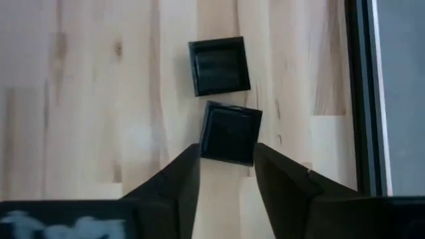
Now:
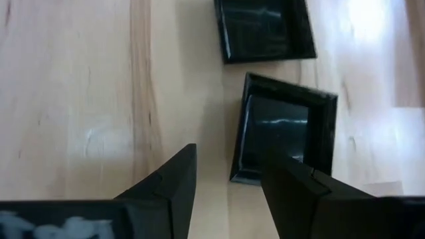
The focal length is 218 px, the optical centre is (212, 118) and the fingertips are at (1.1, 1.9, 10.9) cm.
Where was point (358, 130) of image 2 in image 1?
[284, 130]
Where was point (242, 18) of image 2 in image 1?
[207, 68]
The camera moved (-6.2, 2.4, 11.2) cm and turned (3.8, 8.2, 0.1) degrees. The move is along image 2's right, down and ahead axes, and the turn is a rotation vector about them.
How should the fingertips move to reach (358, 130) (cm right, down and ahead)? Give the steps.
In image 1: (284, 130)
Lens distortion: small
Without the rotation = (284, 130) rotated by (-3.8, -8.2, -0.1) degrees = (251, 144)
Parallax in x = 251 − 358 = -107 px
Pixels from centre = 251 − 212 = 39 px
Depth = (focal length × move right − pixels from centre × move ahead) ÷ parallax = (218 × (-6.2) − 39 × 11.2) ÷ (-107) = (-1351.6 − 436.8) ÷ (-107) = -1788.4 ÷ (-107) = 16.7 cm
Right of the camera ≈ 11.4 cm
Down from the camera ≈ 0.9 cm
Offset = (right, down, depth) − fingertips = (11.4, 0.9, 16.7) − (1.1, 1.9, 10.9) = (10.3, -1.0, 5.8) cm
Would the fingertips close on that exact spot? no
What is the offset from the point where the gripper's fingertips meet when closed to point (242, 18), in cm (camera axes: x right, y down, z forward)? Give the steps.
In image 1: (207, 68)
Lens distortion: small
Without the rotation = (207, 68) rotated by (-3.8, -8.2, -0.1) degrees = (176, 83)
Parallax in x = 176 − 242 = -66 px
Pixels from centre = 176 − 212 = -36 px
Depth = (focal length × move right − pixels from centre × move ahead) ÷ parallax = (218 × (-6.2) − (-36) × 11.2) ÷ (-66) = (-1351.6 − (-403.2)) ÷ (-66) = -948.4 ÷ (-66) = 14.4 cm
Right of the camera = (x − centre x) × depth ÷ focal length = (242 − 212) × 14.4 ÷ 218 = 2.0 cm
Down from the camera = (y − centre y) × depth ÷ focal length = (18 − 118) × 14.4 ÷ 218 = -6.6 cm
Offset = (right, down, depth) − fingertips = (2.0, -6.6, 14.4) − (1.1, 1.9, 10.9) = (0.9, -8.5, 3.5) cm
Would the fingertips close on that exact spot? no
